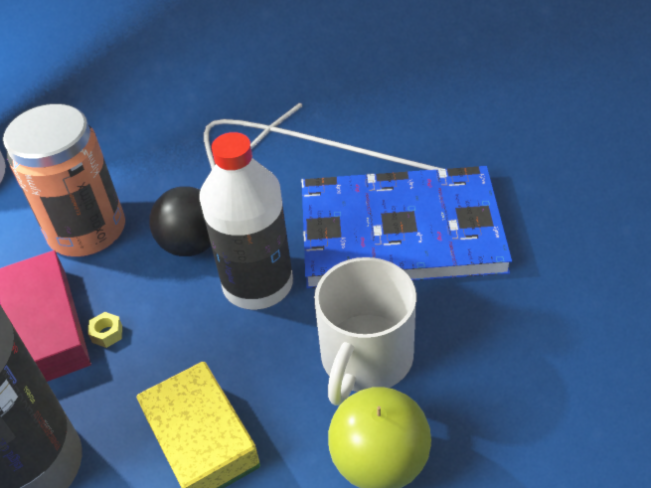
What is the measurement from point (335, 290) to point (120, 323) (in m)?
0.200

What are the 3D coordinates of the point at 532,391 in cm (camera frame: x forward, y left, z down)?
(65.1, -17.0, 12.1)

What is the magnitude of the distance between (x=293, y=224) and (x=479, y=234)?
183mm

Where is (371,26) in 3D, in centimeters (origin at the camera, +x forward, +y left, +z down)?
(101.6, -5.8, -27.8)

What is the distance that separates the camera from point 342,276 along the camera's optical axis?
26.00 inches

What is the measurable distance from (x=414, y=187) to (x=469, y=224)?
0.234 feet

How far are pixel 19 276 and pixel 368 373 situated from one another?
13.02 inches

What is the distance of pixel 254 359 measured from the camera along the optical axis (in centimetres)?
68.9

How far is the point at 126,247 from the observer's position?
2.575ft

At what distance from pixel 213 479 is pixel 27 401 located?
146 mm

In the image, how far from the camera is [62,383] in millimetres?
685

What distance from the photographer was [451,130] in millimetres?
873

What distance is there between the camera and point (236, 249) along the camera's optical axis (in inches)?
26.16

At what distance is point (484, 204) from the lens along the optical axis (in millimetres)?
771

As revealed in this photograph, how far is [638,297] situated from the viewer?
2.321 feet

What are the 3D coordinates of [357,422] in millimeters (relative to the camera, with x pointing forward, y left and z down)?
(566, -23, 127)

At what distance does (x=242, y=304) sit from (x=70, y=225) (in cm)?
17.7

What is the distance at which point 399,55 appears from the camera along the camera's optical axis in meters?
0.972
